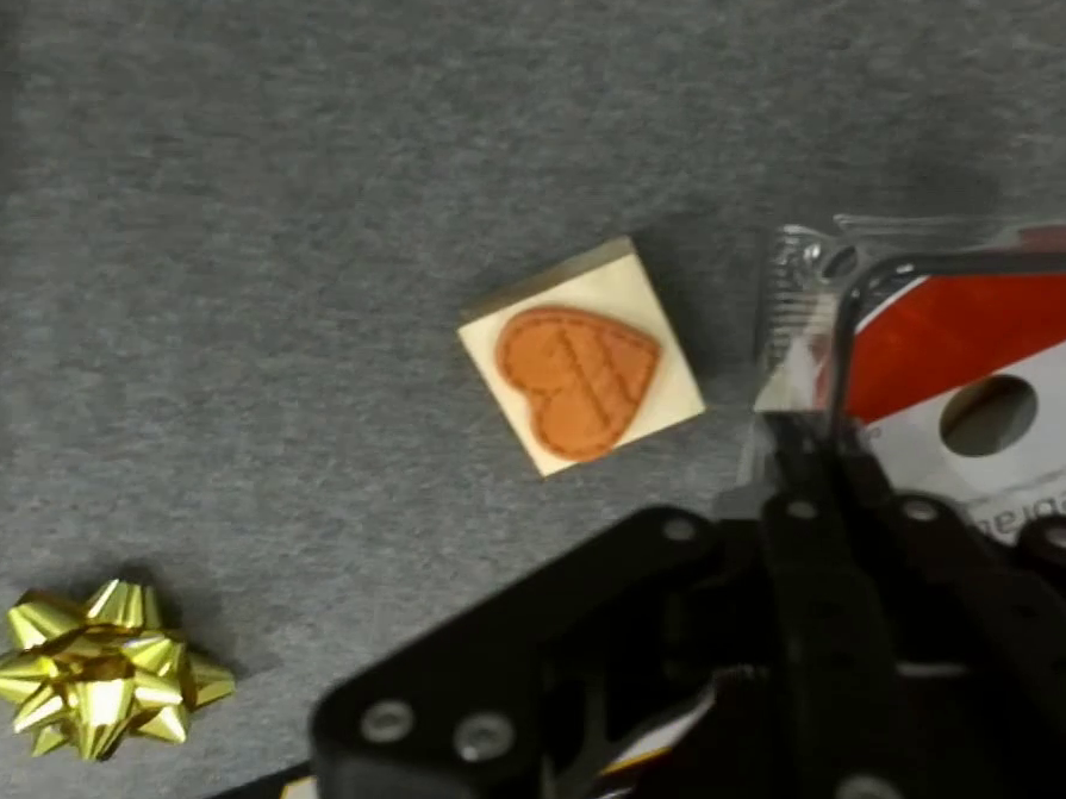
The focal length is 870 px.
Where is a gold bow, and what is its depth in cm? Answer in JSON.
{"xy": [106, 673], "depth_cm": 26.8}
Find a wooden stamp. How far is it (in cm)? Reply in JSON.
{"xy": [583, 357], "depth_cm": 23.0}
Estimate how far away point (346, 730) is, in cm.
8.3
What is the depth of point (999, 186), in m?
0.243
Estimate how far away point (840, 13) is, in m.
0.219
